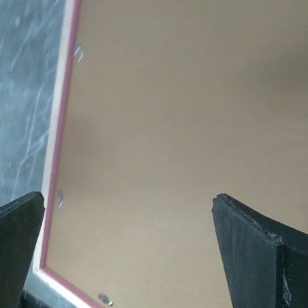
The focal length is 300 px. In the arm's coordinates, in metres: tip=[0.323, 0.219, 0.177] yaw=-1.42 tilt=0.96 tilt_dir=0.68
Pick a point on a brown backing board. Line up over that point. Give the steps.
Brown backing board: at (199, 136)
Spot straight below the gripper: (233, 169)
Gap right in the picture ≈ -0.035 m
Gap up in the picture ≈ 0.032 m
Picture right, in the arm's axes = (cos(yaw), sin(yaw)) = (cos(-1.42), sin(-1.42)) = (0.150, -0.989)
Picture up, in the arm's axes = (-sin(yaw), cos(yaw)) = (0.989, 0.150)
Move = gap right × picture right + gap up × picture up = -0.035 × (0.150, -0.989) + 0.032 × (0.989, 0.150) = (0.026, 0.039) m
Goal = tip + move = (0.323, 0.219) + (0.026, 0.039) = (0.349, 0.258) m
Distance to move = √(0.026² + 0.039²) = 0.047 m
Already lined up (within 0.02 m)? 0.047 ≥ 0.02, so no
